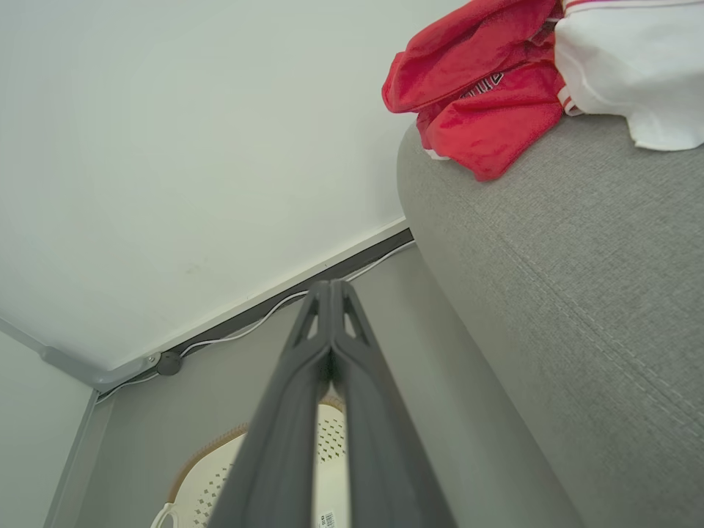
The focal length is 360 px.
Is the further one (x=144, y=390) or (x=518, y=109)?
(x=144, y=390)

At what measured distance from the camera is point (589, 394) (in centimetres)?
18.9

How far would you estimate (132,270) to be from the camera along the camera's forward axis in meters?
0.648

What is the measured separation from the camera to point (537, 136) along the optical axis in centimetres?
26.7

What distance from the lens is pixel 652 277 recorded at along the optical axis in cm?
17.5

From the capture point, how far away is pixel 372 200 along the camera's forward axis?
666mm

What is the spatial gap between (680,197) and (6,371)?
36.86 inches

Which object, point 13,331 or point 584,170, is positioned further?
point 13,331

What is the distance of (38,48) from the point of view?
421mm

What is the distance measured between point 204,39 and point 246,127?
0.127 metres

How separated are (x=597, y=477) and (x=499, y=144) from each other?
210 mm

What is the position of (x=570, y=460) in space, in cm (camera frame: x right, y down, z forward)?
(13.3, 12.0, 23.1)

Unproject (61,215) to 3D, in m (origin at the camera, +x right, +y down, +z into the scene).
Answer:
(-0.485, -0.080, 0.557)

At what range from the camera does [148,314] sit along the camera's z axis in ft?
2.353

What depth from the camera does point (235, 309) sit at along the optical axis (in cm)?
74.6

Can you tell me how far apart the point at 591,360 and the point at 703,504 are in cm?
6.6

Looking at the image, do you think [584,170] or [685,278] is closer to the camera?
[685,278]

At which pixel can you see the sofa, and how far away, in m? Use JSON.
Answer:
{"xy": [619, 293], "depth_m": 0.183}
